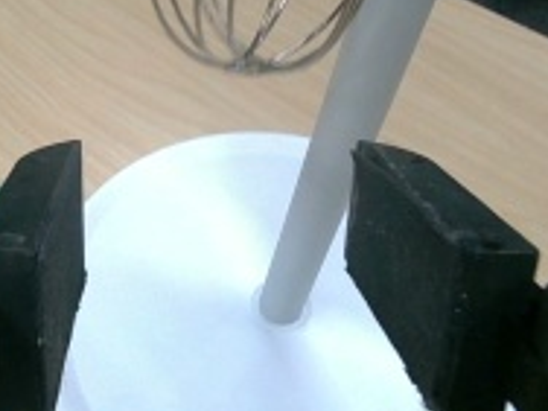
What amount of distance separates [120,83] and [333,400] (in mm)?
221

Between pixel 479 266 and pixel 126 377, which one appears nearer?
pixel 479 266

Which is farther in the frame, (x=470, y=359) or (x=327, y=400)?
(x=327, y=400)

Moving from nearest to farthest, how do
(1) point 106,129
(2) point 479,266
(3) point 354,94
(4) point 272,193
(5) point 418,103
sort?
(2) point 479,266 → (3) point 354,94 → (4) point 272,193 → (1) point 106,129 → (5) point 418,103

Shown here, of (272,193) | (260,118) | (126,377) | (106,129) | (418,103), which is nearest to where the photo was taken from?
(126,377)

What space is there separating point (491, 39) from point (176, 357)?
0.320 m

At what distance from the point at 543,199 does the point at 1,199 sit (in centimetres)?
33.4

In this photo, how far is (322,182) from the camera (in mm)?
211

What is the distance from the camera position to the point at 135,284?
0.914 feet

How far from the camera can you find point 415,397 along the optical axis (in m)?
0.268

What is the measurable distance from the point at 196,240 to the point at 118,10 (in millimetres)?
210

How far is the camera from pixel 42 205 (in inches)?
3.00

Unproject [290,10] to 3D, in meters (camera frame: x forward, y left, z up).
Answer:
(0.446, -0.010, 0.138)

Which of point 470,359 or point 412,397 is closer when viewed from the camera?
point 470,359

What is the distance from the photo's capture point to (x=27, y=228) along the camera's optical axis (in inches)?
2.76

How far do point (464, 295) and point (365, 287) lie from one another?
2.7cm

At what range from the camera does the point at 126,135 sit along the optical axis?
1.141 feet

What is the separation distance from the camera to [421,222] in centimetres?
8.6

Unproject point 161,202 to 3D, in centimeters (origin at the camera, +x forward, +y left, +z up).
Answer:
(30.8, 5.6, 0.1)

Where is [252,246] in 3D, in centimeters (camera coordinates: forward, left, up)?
(30.1, 1.1, -1.9)

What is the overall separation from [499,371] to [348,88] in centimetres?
11.4

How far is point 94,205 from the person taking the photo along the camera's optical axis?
0.301 meters

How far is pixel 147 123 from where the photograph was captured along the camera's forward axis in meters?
0.357
